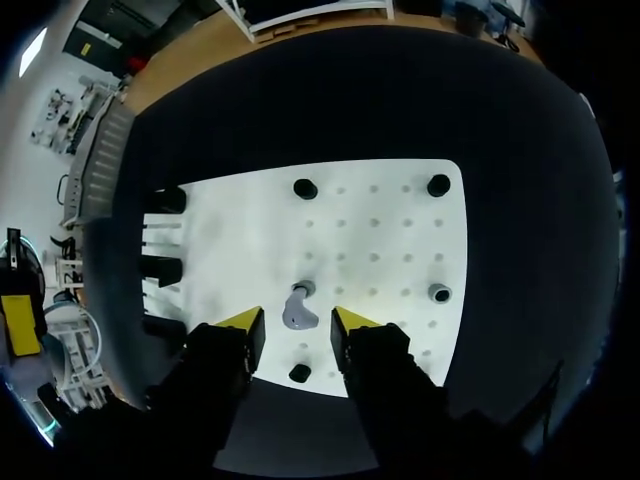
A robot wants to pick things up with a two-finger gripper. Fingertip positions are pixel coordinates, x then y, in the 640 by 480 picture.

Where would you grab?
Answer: [[165, 244], [165, 290]]

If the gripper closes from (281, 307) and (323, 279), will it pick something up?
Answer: Yes

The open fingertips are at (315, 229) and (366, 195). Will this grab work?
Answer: No

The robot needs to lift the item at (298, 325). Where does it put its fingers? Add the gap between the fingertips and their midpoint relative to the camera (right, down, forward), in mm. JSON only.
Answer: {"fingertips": [[277, 331], [341, 268]], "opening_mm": 58, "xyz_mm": [1, 41, 119]}

